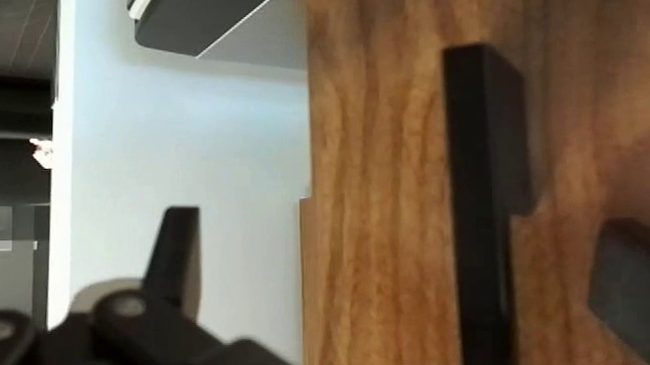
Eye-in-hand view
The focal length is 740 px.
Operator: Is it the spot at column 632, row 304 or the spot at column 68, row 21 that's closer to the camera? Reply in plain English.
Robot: Of the spot at column 632, row 304 and the spot at column 68, row 21, the lower depth value goes to the spot at column 632, row 304.
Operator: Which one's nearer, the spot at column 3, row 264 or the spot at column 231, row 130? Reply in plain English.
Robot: Of the spot at column 231, row 130 and the spot at column 3, row 264, the one nearer the lens is the spot at column 231, row 130.
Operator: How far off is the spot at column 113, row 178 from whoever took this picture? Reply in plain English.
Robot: The camera is separated from the spot at column 113, row 178 by 0.915 m.
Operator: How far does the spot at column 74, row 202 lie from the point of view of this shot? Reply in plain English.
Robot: The spot at column 74, row 202 appears at a camera distance of 0.891 m.
